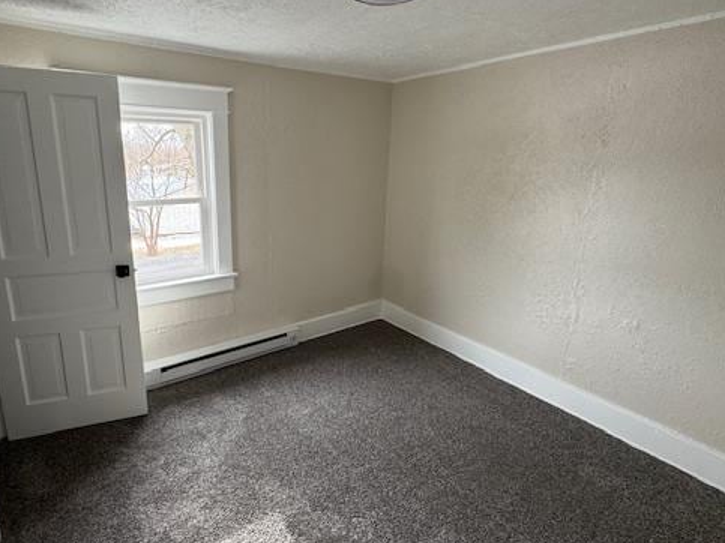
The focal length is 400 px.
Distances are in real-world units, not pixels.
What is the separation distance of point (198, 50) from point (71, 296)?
1.66 metres

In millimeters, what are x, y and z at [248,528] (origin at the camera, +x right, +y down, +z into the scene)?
(-497, 1092, 1710)

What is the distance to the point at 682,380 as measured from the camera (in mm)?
2257

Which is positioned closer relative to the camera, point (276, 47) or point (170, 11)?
point (170, 11)

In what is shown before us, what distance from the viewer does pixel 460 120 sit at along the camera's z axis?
118 inches

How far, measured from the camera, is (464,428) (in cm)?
248

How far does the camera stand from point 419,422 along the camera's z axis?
8.19 feet

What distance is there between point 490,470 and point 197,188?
8.03 feet

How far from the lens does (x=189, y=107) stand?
2.37 metres

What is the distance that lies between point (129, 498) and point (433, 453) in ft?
4.98

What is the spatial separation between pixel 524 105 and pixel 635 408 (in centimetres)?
189

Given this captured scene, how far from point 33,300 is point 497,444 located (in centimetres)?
263

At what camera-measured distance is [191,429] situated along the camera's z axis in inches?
88.4

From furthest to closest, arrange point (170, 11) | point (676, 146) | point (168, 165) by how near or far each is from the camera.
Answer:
point (168, 165), point (676, 146), point (170, 11)

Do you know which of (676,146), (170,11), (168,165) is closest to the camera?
(170,11)

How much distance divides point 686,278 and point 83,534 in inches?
118

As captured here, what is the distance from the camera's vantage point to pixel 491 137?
111 inches

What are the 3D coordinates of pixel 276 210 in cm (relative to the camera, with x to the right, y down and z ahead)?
(-68, -48, 301)

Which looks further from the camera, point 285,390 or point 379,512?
point 285,390

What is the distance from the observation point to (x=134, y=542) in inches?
62.8

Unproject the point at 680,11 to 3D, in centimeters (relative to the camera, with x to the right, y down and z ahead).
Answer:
(139, -116, 185)

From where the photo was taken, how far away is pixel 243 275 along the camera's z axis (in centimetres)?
297

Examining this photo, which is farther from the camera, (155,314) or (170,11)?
(155,314)
